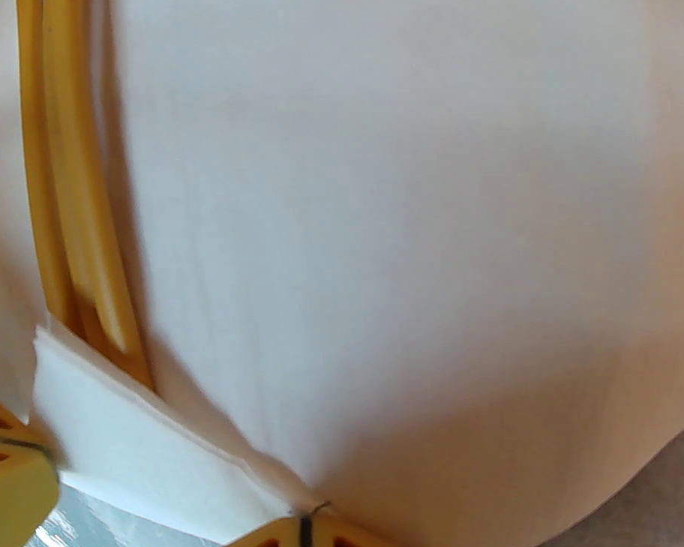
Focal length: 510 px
Tell me the distance from the viewpoint to the spot at pixel (261, 431). -> approx. 0.089 m
does the camera sit more than 0.045 m from the spot at pixel (27, 276)
(Y/N) -> Y
I'm trying to tell which is farther from the camera, the spot at pixel (230, 357) or the spot at pixel (493, 193). -> the spot at pixel (230, 357)
How far is the spot at pixel (191, 56) from me, looking through this camera? -> approx. 0.076 m
depth from camera for the spot at pixel (256, 377) -> approx. 0.086 m
Give me the range from the camera to the spot at pixel (290, 209). -> approx. 0.076 m
